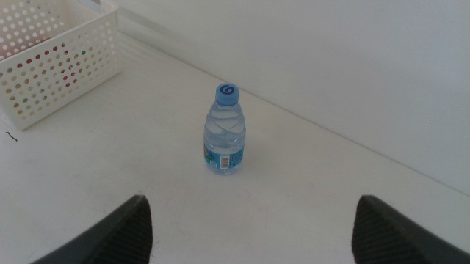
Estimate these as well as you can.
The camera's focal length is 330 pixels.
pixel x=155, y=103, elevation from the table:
0.0 inches
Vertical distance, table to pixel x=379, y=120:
2.9 inches
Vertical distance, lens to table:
17.6 inches
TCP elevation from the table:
13.4 inches
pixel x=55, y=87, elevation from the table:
2.0 inches
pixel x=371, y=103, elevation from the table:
4.0 inches
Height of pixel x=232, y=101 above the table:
6.2 inches
